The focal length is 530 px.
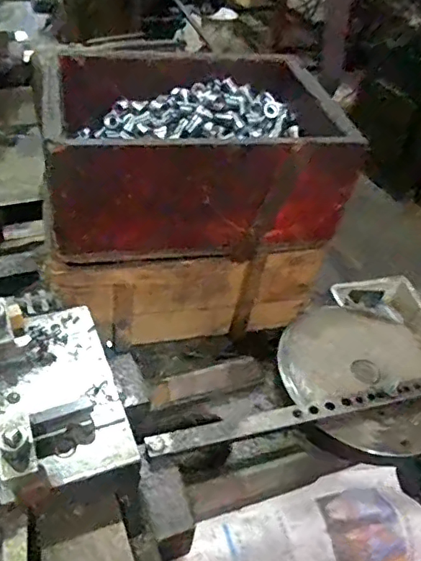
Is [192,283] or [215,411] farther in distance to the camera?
[192,283]

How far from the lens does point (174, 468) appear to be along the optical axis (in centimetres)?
48.4

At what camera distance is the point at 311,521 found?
0.573 meters

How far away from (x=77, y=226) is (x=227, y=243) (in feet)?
0.611

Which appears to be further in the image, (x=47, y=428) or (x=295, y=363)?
(x=295, y=363)

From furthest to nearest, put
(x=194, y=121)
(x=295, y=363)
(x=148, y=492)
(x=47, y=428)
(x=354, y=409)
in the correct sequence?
(x=194, y=121) → (x=295, y=363) → (x=354, y=409) → (x=148, y=492) → (x=47, y=428)

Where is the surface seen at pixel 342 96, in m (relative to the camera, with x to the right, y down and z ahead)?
(0.635, -0.897, 2.649)

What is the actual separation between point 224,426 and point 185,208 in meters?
0.244

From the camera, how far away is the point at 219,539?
0.548 meters

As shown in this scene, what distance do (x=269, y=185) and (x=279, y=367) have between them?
205mm

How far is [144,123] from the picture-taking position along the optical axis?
0.689m

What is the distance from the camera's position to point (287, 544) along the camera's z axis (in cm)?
55.9

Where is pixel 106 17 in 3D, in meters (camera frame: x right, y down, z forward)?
(-0.227, -0.575, 1.144)

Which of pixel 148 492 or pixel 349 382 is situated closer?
pixel 148 492

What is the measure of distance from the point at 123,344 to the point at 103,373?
25.2 centimetres

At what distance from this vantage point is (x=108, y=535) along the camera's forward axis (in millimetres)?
415

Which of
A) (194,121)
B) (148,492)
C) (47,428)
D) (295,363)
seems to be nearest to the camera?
(47,428)

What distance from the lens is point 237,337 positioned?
79.1cm

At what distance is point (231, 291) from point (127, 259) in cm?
16.1

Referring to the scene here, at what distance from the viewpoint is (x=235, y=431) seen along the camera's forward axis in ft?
1.646

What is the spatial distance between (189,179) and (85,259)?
0.156 meters

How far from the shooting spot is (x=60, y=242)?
1.941 feet

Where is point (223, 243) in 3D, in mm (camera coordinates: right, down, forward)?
(15, -45, 653)
